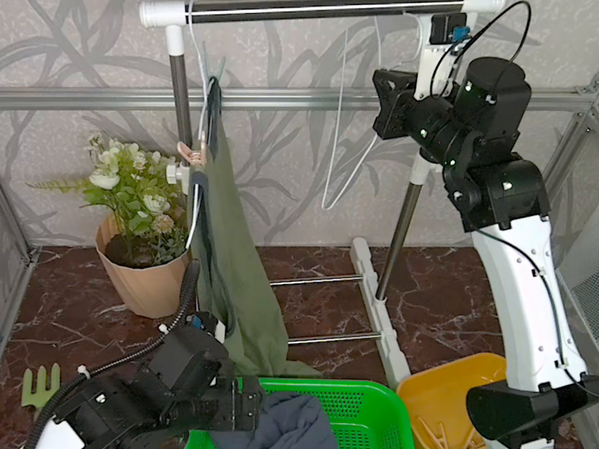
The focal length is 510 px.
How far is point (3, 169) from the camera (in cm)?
108.8
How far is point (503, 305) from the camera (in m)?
0.553
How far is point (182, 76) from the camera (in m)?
0.666
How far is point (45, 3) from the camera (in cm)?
85.2
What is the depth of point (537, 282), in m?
0.531
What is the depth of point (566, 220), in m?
1.091
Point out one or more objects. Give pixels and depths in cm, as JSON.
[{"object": "wooden clothespin on green top", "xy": [192, 158], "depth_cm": 62.6}, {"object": "green clothespin on hanger", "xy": [221, 73], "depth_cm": 84.1}]
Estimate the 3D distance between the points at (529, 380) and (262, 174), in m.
0.732
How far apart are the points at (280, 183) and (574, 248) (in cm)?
57.5
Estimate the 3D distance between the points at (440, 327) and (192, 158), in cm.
70.2
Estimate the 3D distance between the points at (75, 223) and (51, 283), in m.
0.155
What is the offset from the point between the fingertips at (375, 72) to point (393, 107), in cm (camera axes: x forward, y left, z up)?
-7.9, -0.1, -7.7
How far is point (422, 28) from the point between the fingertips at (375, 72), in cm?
11.1
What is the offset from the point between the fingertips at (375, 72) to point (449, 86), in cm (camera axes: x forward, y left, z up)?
-9.9, -6.1, -5.9
